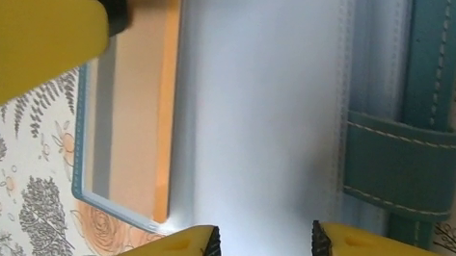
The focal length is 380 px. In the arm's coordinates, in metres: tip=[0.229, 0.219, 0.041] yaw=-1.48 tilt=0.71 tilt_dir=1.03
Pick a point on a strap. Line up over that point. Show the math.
Strap: pixel (401, 167)
Going straight down, the gripper lands at: (301, 218)
Gap right in the image ≈ 0.029 m
Gap up in the image ≈ 0.018 m
Image right, in the arm's axes = (cos(yaw), sin(yaw)) = (cos(-1.48), sin(-1.48)) = (0.091, -0.996)
Image up, in the arm's axes = (-sin(yaw), cos(yaw)) = (0.996, 0.091)
Move = gap right * image right + gap up * image up = 0.029 * (0.091, -0.996) + 0.018 * (0.996, 0.091) = (0.021, -0.027) m
Goal = tip + move = (0.229, 0.219) + (0.021, -0.027) = (0.250, 0.192) m
Distance to move = sqrt(0.021^2 + (-0.027)^2) = 0.034 m
Already lined up (within 0.02 m)? 0.034 >= 0.02, so no
